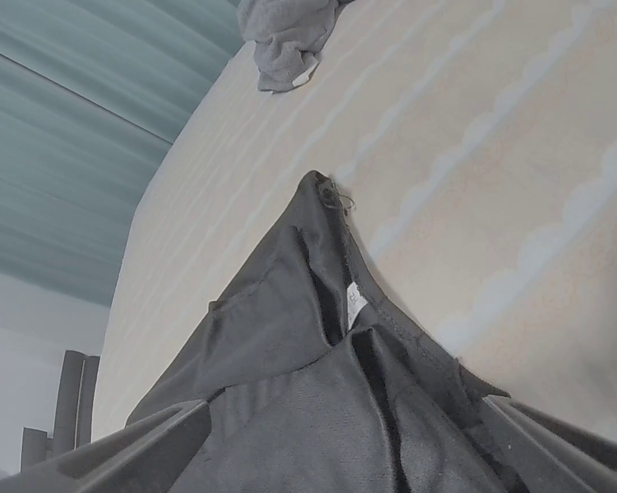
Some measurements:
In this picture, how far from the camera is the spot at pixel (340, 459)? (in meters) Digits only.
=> 0.127
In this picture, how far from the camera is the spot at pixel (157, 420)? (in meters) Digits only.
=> 0.073
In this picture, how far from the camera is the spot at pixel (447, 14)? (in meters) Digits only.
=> 0.209
